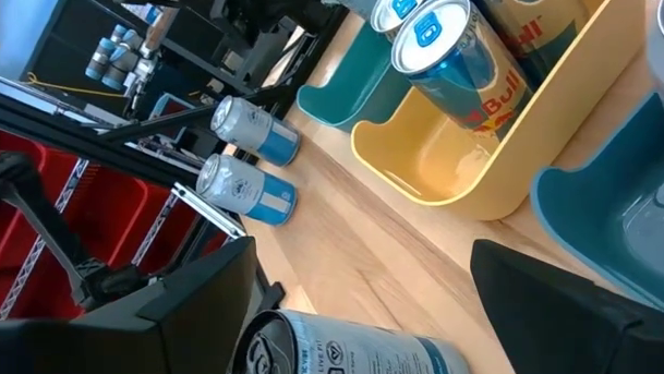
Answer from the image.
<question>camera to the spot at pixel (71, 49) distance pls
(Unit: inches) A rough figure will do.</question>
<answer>127</answer>
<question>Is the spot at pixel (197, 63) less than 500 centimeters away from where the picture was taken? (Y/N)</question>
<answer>Y</answer>
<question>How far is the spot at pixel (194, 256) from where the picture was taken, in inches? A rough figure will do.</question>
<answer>27</answer>
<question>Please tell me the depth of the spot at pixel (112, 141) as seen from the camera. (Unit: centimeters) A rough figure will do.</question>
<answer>53</answer>
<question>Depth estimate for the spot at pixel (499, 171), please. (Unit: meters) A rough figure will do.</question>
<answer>0.21</answer>
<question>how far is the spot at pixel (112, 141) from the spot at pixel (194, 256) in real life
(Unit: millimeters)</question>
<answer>271</answer>
